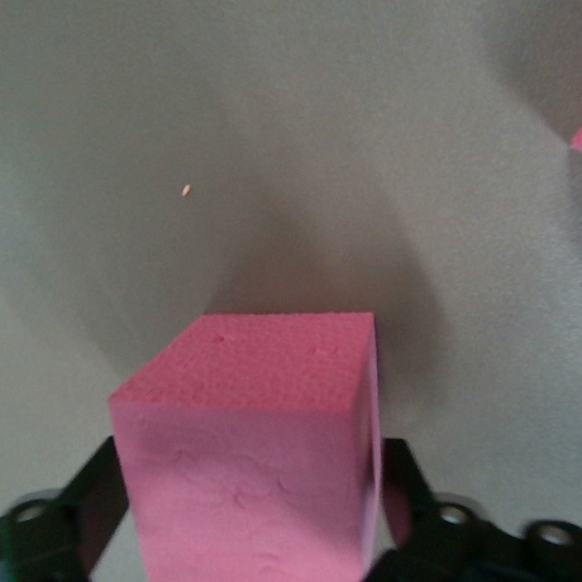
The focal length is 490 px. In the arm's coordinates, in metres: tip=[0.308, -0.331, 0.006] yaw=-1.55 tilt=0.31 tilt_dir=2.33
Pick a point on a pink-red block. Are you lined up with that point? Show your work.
Pink-red block: pixel (248, 427)
Going straight down, the gripper lands at: (256, 471)
Gap right in the picture ~ 0.013 m
Gap up in the picture ~ 0.047 m
Picture right, in the arm's axes = (cos(yaw), sin(yaw)) = (cos(-1.55), sin(-1.55)) = (0.021, -1.000)
Picture up, in the arm's axes = (-sin(yaw), cos(yaw)) = (1.000, 0.021)
Move = gap right * picture right + gap up * picture up = 0.013 * (0.021, -1.000) + 0.047 * (1.000, 0.021) = (0.047, -0.012) m
New position = tip + move = (0.308, -0.331) + (0.047, -0.012) = (0.355, -0.343) m
Distance to move = sqrt(0.047**2 + (-0.012)**2) = 0.049 m
Lined up (within 0.02 m)? 0.049 >= 0.02, so no
